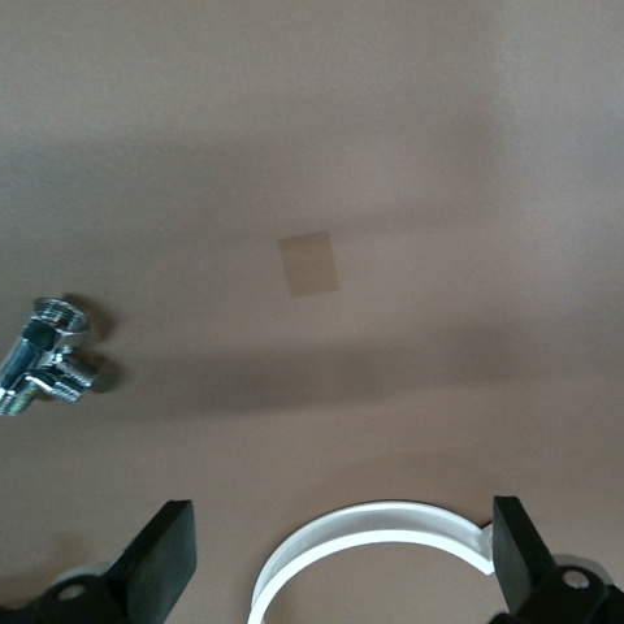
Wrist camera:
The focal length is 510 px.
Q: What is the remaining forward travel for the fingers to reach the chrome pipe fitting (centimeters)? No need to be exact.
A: 7 centimeters
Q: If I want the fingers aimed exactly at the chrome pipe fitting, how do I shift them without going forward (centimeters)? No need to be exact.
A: left 14 centimeters, up 4 centimeters
